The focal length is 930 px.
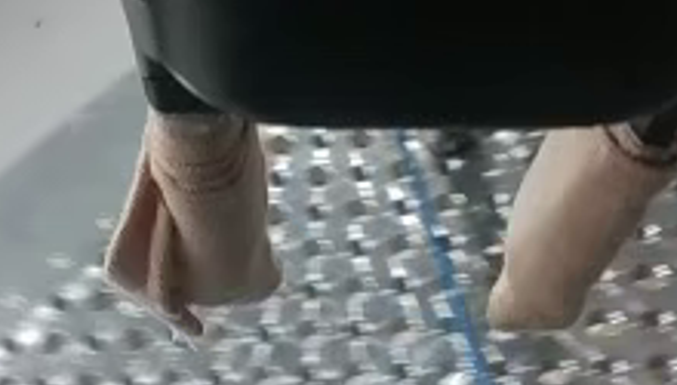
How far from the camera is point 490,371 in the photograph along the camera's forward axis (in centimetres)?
26.2

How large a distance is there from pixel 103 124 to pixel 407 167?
11.5 cm

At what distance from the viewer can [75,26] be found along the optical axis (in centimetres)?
138.1

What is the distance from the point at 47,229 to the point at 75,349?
0.049 meters

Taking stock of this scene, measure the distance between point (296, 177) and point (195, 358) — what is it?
0.069 meters

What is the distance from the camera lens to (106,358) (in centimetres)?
28.9

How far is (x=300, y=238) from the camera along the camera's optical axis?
298mm

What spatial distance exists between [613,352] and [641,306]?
0.016m

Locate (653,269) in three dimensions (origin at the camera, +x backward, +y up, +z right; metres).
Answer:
(-0.267, -0.022, 0.090)

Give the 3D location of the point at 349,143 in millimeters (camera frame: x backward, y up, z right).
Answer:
(-314, 17, 4)

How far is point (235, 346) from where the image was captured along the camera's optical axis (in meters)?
0.283

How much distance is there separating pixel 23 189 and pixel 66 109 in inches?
39.77

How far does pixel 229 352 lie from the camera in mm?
282

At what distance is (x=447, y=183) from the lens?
0.975ft

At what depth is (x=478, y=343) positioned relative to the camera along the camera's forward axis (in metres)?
0.267

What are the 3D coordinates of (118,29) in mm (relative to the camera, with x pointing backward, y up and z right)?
(-1359, 235, -318)

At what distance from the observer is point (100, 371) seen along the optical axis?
0.288 meters
